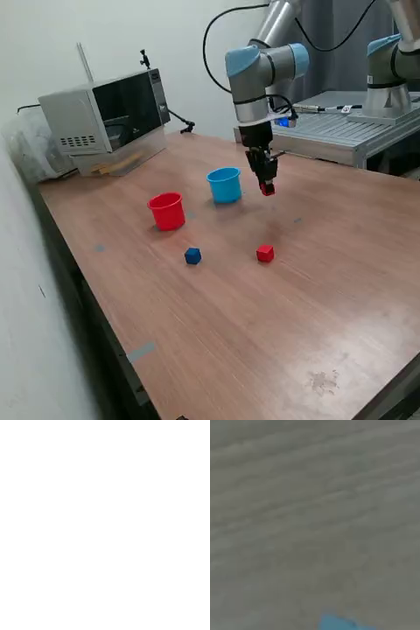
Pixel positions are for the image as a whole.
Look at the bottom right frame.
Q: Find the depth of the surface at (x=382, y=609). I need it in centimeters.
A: 21.9 cm
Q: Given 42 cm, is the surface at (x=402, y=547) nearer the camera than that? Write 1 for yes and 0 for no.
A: 1
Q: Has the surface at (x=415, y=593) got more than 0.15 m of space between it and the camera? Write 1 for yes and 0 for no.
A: 1
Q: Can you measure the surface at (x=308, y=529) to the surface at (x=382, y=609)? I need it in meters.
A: 0.040 m
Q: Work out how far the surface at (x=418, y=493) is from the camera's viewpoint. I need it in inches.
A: 8.4 in
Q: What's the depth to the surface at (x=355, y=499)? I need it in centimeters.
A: 21.1 cm
